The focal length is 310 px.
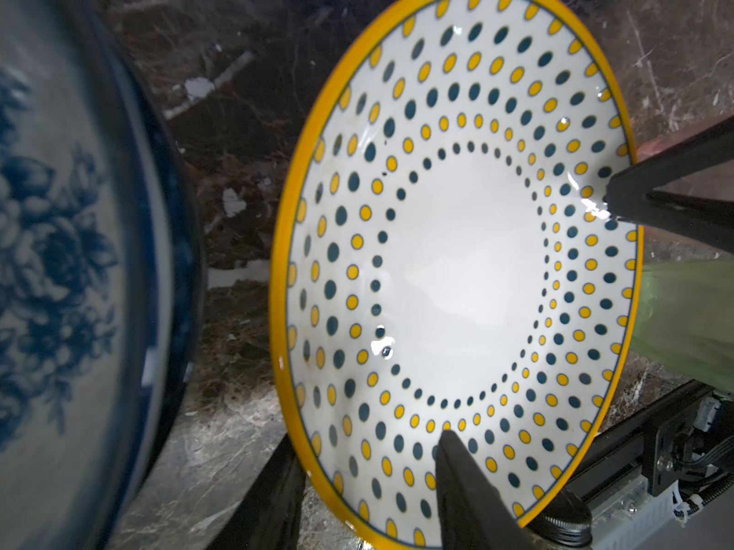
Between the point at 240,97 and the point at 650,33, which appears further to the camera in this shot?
the point at 650,33

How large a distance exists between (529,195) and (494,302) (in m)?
0.057

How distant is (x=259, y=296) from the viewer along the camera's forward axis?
0.131m

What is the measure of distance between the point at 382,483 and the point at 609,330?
142 millimetres

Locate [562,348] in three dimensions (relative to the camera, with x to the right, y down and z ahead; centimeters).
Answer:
(11.0, 3.9, 17.4)

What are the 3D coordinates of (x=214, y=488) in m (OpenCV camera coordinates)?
(-0.065, 0.085, 0.132)

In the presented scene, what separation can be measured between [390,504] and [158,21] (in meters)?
0.182

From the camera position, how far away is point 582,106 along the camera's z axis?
141mm

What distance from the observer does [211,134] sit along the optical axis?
118mm

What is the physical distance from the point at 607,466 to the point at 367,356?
0.272 metres

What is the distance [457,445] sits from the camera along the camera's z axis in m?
0.085

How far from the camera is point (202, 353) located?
0.408ft

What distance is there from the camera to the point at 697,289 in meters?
0.194

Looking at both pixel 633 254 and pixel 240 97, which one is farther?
pixel 633 254

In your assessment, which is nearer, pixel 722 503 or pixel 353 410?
pixel 353 410

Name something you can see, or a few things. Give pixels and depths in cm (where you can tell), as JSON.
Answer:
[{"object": "green cup", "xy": [719, 328], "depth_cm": 17.9}, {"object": "blue-white floral bowl", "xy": [28, 261]}, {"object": "dotted-rim plate", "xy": [457, 261], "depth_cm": 15.2}]

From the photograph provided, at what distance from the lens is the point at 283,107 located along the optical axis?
0.127 metres

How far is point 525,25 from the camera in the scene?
0.379 ft
